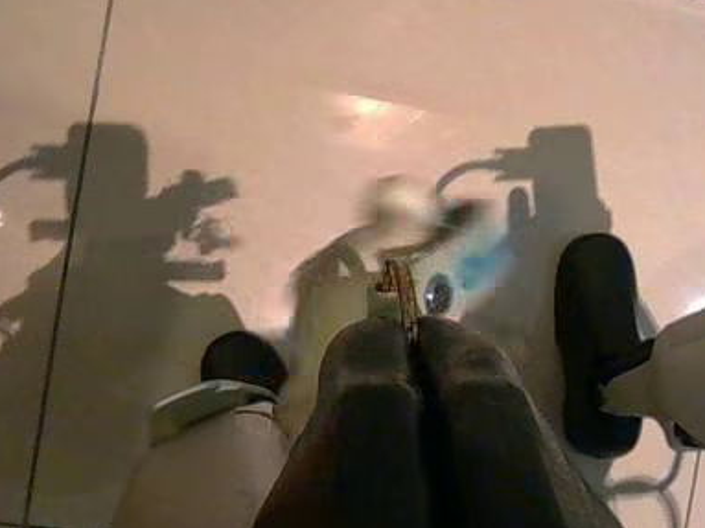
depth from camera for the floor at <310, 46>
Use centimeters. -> Around 62.5 centimetres
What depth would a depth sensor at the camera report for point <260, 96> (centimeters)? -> Around 62.2 centimetres
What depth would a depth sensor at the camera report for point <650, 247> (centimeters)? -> Around 67.6 centimetres
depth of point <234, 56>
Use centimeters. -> Around 61.8 centimetres
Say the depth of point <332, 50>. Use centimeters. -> Around 62.8 centimetres
